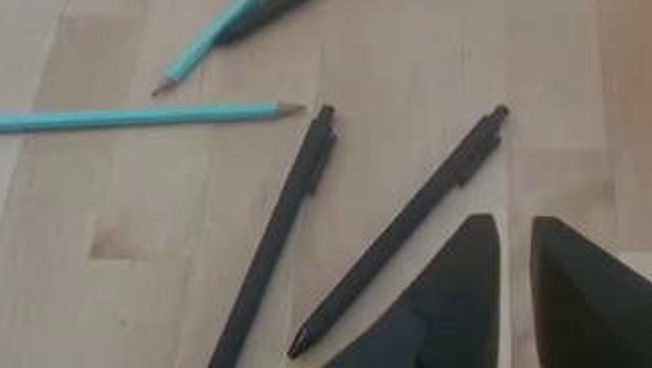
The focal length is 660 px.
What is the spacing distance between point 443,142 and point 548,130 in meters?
0.050

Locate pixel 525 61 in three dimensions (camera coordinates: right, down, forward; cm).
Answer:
(10.0, -6.1, 31.4)

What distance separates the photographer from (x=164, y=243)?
0.311 meters

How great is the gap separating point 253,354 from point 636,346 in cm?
24.0

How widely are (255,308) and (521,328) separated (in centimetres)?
11.3

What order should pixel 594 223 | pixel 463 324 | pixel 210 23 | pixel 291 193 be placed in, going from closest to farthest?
1. pixel 463 324
2. pixel 594 223
3. pixel 291 193
4. pixel 210 23

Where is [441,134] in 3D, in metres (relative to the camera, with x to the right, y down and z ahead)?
(0.055, -0.024, 0.308)

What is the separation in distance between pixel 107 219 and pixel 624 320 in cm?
28.5

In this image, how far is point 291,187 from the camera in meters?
0.305

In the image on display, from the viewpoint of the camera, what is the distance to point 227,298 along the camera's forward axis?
29.7 centimetres

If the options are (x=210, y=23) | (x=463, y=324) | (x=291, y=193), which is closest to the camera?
(x=463, y=324)

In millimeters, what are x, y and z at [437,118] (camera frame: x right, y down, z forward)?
(54, -32, 311)

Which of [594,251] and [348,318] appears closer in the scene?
[594,251]

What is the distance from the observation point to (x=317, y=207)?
305mm

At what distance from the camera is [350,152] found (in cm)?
31.2

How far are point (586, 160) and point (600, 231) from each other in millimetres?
34

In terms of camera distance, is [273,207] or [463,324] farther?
[273,207]

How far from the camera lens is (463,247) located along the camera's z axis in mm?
91

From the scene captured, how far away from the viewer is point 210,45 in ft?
1.132

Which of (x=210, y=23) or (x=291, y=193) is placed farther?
(x=210, y=23)

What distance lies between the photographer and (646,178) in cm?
28.1

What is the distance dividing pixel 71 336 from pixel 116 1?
175mm

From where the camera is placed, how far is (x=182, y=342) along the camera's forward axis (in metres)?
0.293
